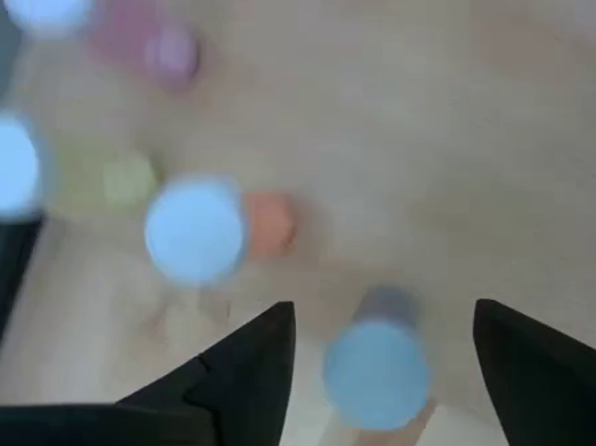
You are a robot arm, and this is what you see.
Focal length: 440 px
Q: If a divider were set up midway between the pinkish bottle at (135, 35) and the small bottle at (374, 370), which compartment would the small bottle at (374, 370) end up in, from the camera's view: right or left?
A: right
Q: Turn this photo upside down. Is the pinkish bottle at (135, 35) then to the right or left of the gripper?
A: right
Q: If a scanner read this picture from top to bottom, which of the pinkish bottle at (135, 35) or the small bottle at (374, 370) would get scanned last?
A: the small bottle
